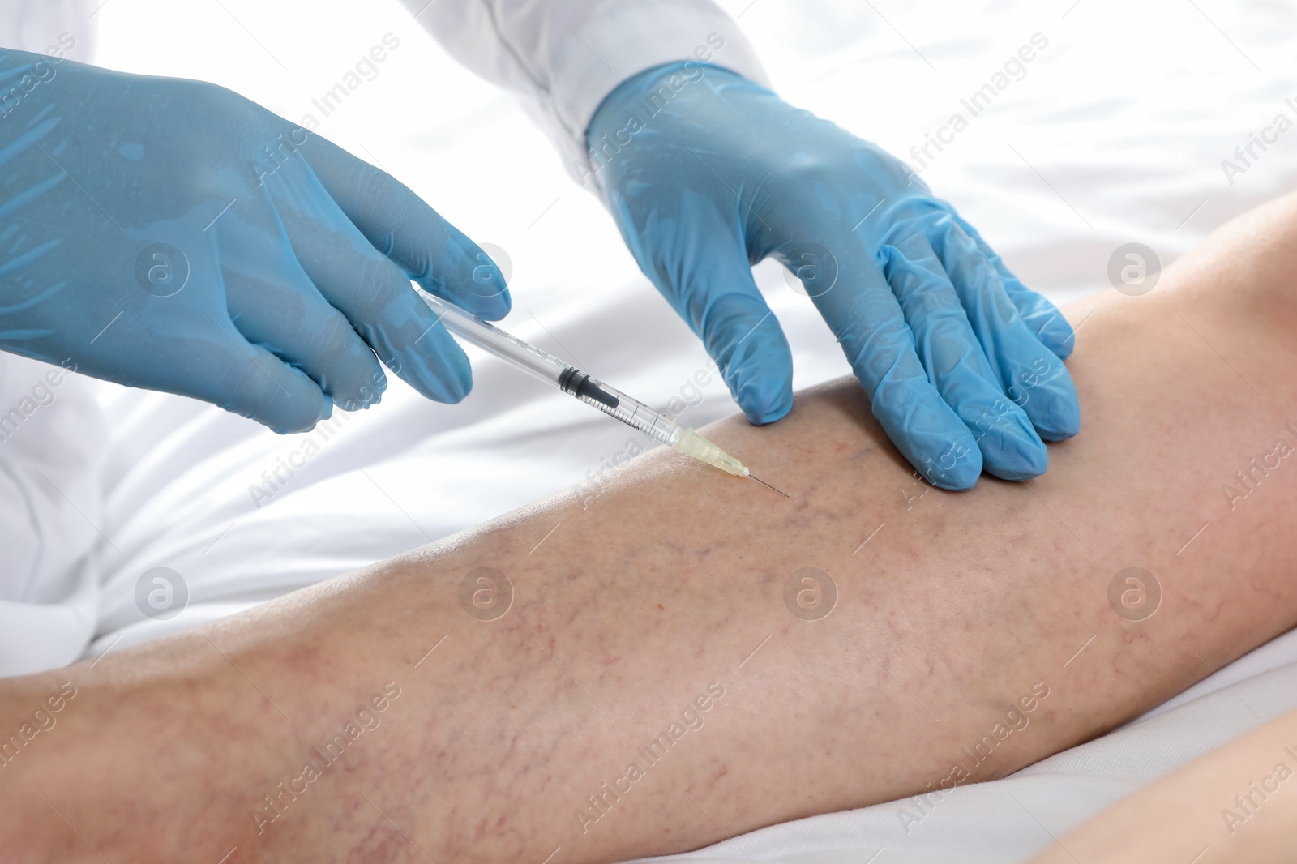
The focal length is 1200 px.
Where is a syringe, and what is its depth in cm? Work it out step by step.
Pixel: (583, 387)
Edge pixels: (419, 293), (782, 494)
Apparent size = sqrt((782 - 419)^2 + (494 - 293)^2) = 415 px
Real size ≈ 11.8 cm
Depth = focal length * real size / apparent size = 1200 * 11.8 / 415 = 34.1 cm
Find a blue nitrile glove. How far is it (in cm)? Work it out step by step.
Pixel: (845, 254)
Edge pixels: (603, 103), (1063, 438)
Apparent size = sqrt((1063 - 603)^2 + (438 - 103)^2) = 569 px
Real size ≈ 17.8 cm
Depth = focal length * real size / apparent size = 1200 * 17.8 / 569 = 37.5 cm
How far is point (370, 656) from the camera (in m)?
0.300
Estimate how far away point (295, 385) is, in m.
0.326
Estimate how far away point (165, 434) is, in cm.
44.2
